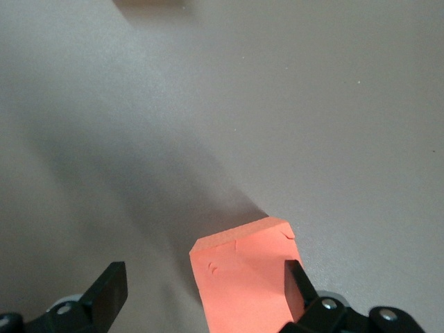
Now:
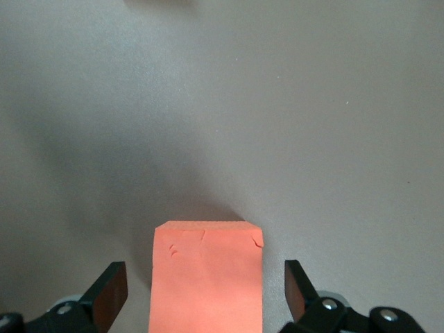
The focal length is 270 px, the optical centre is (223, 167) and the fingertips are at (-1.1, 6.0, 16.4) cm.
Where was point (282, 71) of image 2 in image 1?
[289, 62]
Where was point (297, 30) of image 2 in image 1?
[298, 20]
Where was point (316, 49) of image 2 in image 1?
[320, 36]
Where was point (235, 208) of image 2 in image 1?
[263, 203]
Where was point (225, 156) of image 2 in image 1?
[247, 153]
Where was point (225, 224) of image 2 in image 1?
[252, 226]
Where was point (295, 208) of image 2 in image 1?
[323, 193]
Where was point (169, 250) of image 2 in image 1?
[209, 268]
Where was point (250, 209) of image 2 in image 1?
[279, 201]
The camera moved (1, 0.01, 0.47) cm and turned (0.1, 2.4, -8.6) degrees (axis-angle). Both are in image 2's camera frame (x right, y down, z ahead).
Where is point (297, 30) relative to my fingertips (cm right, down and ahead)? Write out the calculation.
Match in image 1: (298, 20)
Lens distortion: small
Corrected for the turn = (298, 20) rotated by (-0.1, -2.4, 8.6) degrees = (307, 34)
Parallax in x = 307 − 297 = 10 px
Pixels from centre = 307 − 223 = 84 px
Depth = (focal length × move right − pixels from centre × move ahead) / parallax = (270 × 1 − 84 × 0.47) / 10 = (270 − 39.48) / 10 = 230.52 / 10 = 23.1 cm
Right of the camera ≈ 6.4 cm
Down from the camera ≈ -12.0 cm
From the fingertips = (right, down, depth) − fingertips = (6.4, -12.0, 23.1) − (-1.1, 6.0, 16.4) = (7.5, -18.0, 6.7) cm
Between the fingers? no
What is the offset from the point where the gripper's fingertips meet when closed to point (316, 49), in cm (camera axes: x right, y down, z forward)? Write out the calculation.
Match in image 1: (320, 36)
Lens distortion: small
Corrected for the turn = (320, 36) rotated by (-0.1, -2.4, 8.6) degrees = (325, 53)
Parallax in x = 325 − 316 = 9 px, too small to triangulate
Depth by eye ≈ 23.3 cm
Right of the camera = (x − centre x) × depth / focal length = (316 − 223) × 23.3 / 270 = 8.0 cm
Down from the camera = (y − centre y) × depth / focal length = (49 − 167) × 23.3 / 270 = -10.2 cm
From the fingertips = (right, down, depth) − fingertips = (8.0, -10.2, 23.3) − (-1.1, 6.0, 16.4) = (9.1, -16.2, 6.9) cm
Between the fingers? no
